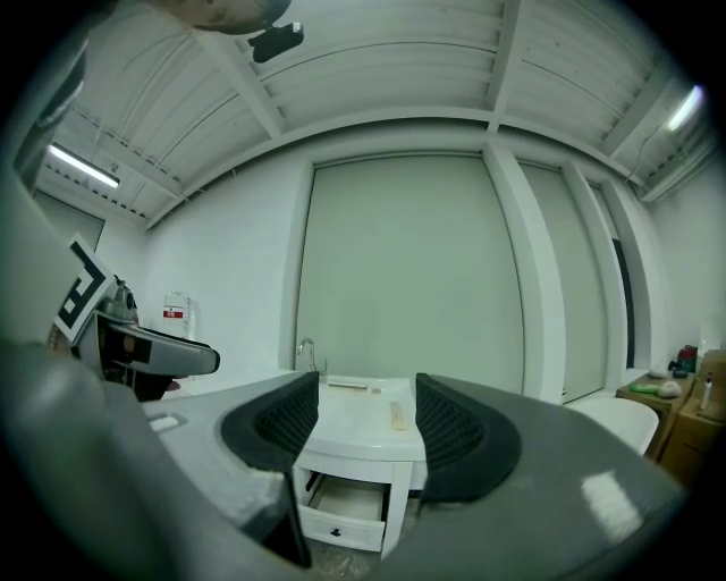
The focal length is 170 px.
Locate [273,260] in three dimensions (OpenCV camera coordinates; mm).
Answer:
(-607, -202, 1074)

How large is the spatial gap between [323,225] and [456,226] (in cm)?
96.4

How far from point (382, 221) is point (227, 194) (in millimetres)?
1670

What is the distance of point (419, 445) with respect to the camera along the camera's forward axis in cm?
34.2

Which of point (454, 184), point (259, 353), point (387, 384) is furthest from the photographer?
point (454, 184)

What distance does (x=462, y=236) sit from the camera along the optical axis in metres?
1.037

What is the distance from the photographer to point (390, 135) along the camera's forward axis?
3.650ft

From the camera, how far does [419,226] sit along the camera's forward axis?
110.3cm

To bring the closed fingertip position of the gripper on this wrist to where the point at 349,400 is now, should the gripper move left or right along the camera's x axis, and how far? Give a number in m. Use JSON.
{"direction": "left", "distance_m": 0.057}

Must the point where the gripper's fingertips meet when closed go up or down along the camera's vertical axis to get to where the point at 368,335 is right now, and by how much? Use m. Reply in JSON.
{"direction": "down", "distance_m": 0.225}

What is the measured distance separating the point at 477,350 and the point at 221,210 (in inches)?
96.82

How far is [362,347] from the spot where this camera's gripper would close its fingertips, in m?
0.966

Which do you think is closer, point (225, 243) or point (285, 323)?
point (285, 323)

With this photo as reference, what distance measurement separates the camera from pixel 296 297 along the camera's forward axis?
1.161 meters

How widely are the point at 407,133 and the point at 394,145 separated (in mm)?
156

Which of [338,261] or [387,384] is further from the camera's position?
[338,261]

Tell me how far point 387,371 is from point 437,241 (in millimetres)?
893

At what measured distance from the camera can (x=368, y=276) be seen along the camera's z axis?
1.102m

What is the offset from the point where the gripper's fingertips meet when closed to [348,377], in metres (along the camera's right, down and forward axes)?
(-0.072, 0.417, 0.755)

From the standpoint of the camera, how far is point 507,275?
93.5 centimetres

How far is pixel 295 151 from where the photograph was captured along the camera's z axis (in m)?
1.285

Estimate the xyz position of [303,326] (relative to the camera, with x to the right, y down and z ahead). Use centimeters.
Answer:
(-41.0, 24.7, 112.1)

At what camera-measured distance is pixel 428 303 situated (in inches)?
39.42

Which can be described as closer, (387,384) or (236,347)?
(387,384)

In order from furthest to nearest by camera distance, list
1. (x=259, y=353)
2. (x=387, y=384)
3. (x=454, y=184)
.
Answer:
(x=454, y=184) → (x=259, y=353) → (x=387, y=384)

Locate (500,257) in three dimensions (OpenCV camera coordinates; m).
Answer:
(0.927, -0.224, 0.964)

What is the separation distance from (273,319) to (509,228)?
5.668ft
